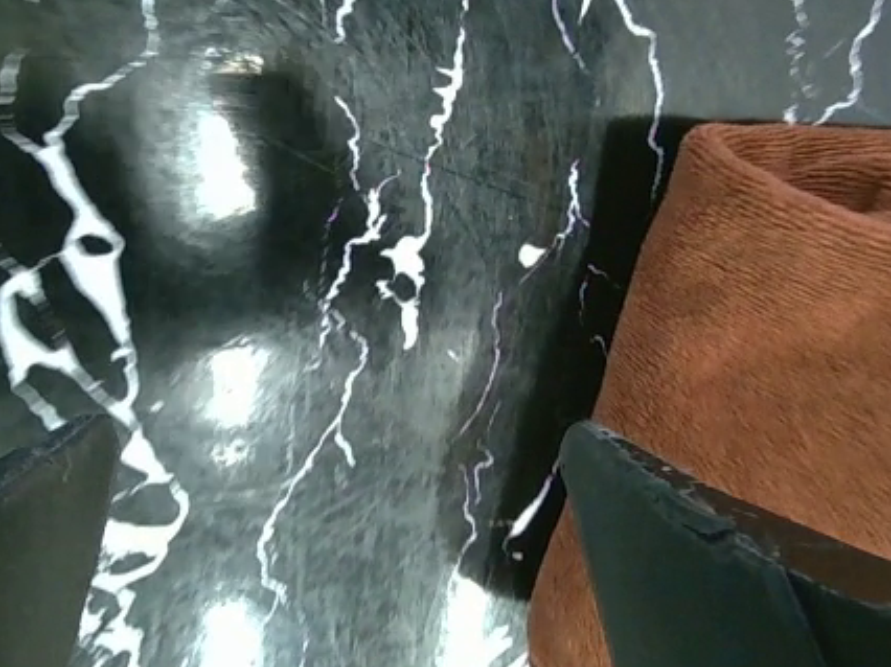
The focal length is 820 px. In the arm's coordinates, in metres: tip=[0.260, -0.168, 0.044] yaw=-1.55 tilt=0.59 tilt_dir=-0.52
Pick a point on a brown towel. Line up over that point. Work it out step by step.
Brown towel: at (814, 356)
Where the gripper would land: (286, 366)
Offset right in the image: about 0.090 m
Offset up in the image: about 0.014 m
Image right, in the arm's axes = (cos(yaw), sin(yaw)) = (cos(-1.55), sin(-1.55)) = (0.021, -1.000)
Image up, in the arm's axes = (-sin(yaw), cos(yaw)) = (1.000, 0.021)
Move = offset right * image right + offset up * image up = 0.090 * (0.021, -1.000) + 0.014 * (1.000, 0.021) = (0.016, -0.090) m
Target = tip + move = (0.260, -0.168) + (0.016, -0.090) = (0.276, -0.258) m
Distance to move = sqrt(0.016^2 + (-0.090)^2) = 0.091 m
Already lined up (within 0.02 m)? 0.091 >= 0.02, so no
